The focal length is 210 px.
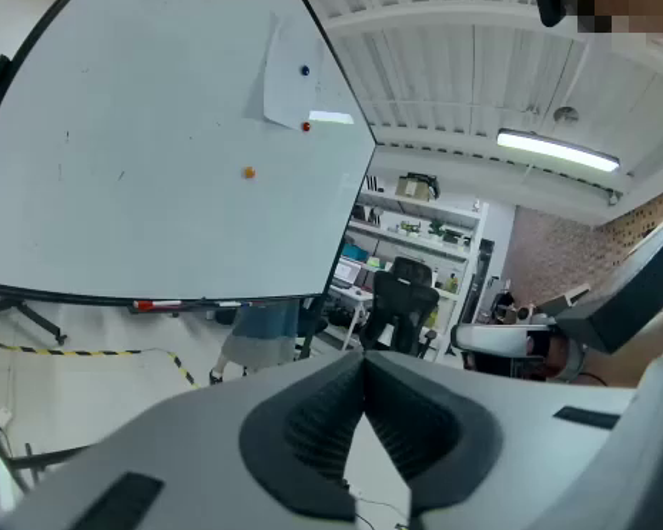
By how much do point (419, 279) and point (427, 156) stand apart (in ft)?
7.81

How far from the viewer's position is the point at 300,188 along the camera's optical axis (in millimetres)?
713

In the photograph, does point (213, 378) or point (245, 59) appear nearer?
point (245, 59)

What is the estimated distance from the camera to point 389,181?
322.8 cm

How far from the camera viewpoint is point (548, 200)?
1989 mm

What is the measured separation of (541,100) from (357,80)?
6.376 feet

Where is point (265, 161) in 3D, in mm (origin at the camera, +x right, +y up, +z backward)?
(-188, 282, -553)

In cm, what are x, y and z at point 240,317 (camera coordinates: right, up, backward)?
(-52.7, -30.4, -122.3)

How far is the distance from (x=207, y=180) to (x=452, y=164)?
3.30 metres

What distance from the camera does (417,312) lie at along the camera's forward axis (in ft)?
4.97

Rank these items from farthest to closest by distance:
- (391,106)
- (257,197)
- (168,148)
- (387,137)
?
(387,137) > (391,106) > (257,197) > (168,148)

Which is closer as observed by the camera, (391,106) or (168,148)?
(168,148)

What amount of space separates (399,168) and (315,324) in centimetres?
288.9

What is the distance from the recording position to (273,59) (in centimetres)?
41.0

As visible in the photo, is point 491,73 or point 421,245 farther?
point 421,245

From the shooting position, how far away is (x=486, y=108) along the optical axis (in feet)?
5.07

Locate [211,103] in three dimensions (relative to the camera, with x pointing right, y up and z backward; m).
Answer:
(-0.267, 0.333, -0.363)

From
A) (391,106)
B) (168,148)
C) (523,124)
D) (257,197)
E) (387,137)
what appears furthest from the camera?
(387,137)

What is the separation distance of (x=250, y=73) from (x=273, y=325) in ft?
3.88

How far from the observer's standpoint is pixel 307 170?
2.324ft

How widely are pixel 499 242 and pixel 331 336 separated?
16.532ft

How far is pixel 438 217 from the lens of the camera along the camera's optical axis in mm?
2545

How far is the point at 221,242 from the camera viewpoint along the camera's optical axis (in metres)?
0.54
